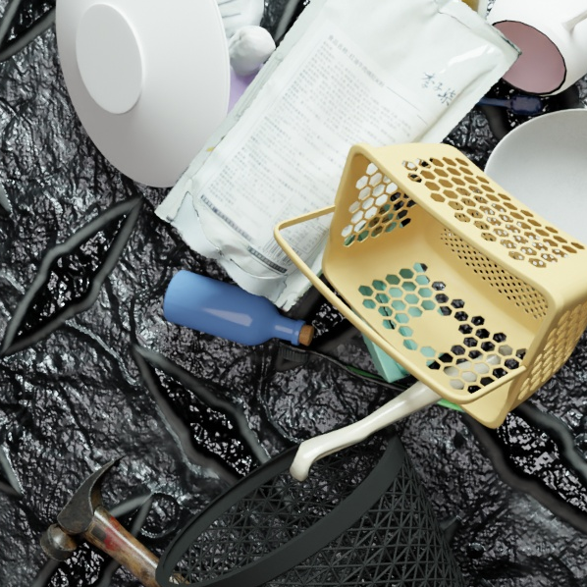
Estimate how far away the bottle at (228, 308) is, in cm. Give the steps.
Edge pixels: (165, 291), (312, 337)
Physical span across the line of sight ~ 13.4 cm
Span in pixels = sqrt((312 - 165)**2 + (337 - 291)**2) = 154 px
Focal length ~ 900 px
Depth = focal length * physical span / span in pixels = 900 * 13.4 / 154 = 78.3 cm
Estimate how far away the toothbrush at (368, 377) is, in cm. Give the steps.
Edge pixels: (275, 366), (461, 408)
Physical span across the line of sight ~ 16.5 cm
Span in pixels = sqrt((461 - 275)**2 + (408 - 366)**2) = 191 px
Depth = focal length * physical span / span in pixels = 900 * 16.5 / 191 = 77.7 cm
